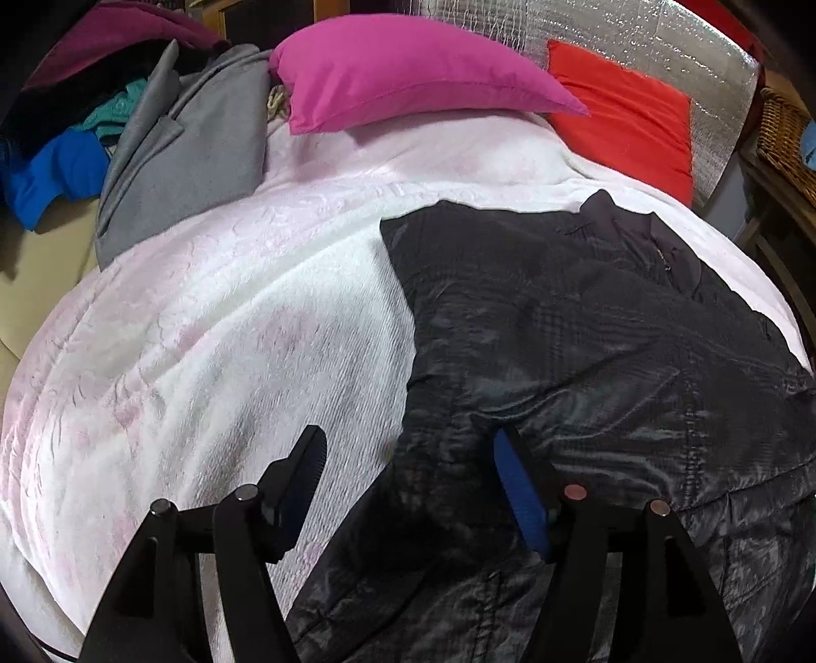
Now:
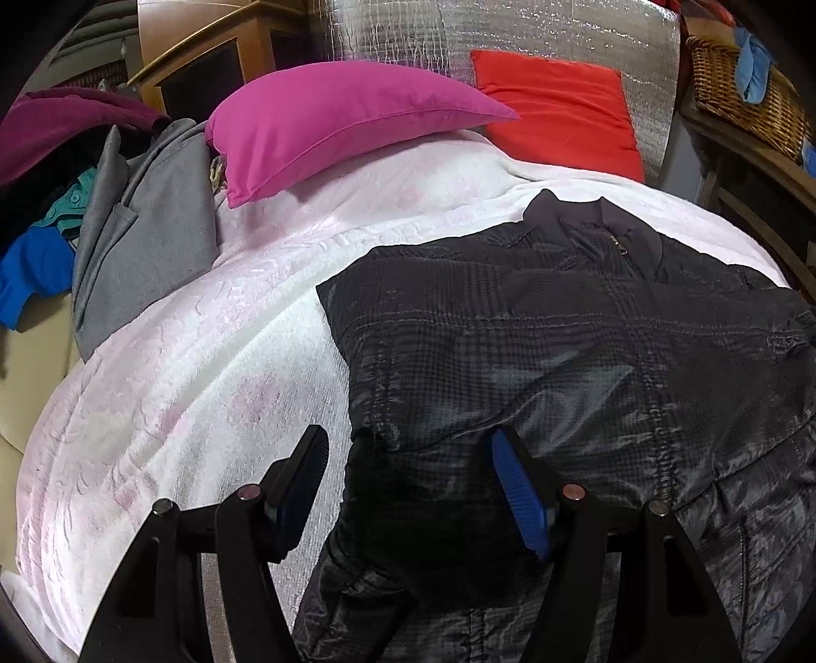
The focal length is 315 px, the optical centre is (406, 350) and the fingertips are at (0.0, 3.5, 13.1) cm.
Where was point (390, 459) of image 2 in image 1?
[459, 415]
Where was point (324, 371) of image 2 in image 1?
[369, 313]
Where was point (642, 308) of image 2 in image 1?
[688, 322]
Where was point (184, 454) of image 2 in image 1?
[203, 374]
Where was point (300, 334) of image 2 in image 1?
[347, 271]
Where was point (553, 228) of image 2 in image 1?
[607, 228]
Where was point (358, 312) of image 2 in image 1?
[440, 256]
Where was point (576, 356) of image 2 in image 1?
[634, 348]
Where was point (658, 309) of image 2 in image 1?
[697, 325]
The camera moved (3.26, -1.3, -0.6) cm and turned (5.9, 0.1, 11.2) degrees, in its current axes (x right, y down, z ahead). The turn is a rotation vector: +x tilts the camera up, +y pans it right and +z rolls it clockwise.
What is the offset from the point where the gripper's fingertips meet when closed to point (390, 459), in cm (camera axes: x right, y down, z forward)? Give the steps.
Match in image 1: (459, 415)
Lens distortion: small
Without the rotation = (459, 415) rotated by (-5.9, -0.1, -11.2) degrees = (475, 438)
Parallax in x = 475 - 390 = 85 px
Pixels from centre = 475 - 406 = 69 px
Depth = (focal length · move right - pixels from centre · move ahead) / parallax = (315 · 3.26 - 69 · (-0.6)) / 85 = (1026.9 - (-41.4)) / 85 = 1068.3 / 85 = 12.6 cm
Right of the camera ≈ -0.7 cm
Down from the camera ≈ 4.6 cm
From the fingertips = (right, down, depth) - fingertips = (-0.7, 4.6, 12.6) - (0.0, 3.5, 13.1) = (-0.7, 1.1, -0.5) cm
Would the fingertips close on that exact spot? yes
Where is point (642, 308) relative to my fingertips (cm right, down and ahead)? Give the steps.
Match in image 1: (688, 322)
Lens distortion: too large to triangulate
Estimated depth ≈ 15.1 cm
Right of the camera ≈ 14.4 cm
Down from the camera ≈ -2.6 cm
From the fingertips = (right, down, depth) - fingertips = (14.4, -2.6, 15.1) - (0.0, 3.5, 13.1) = (14.4, -6.1, 2.0) cm
Would the fingertips close on that exact spot? no
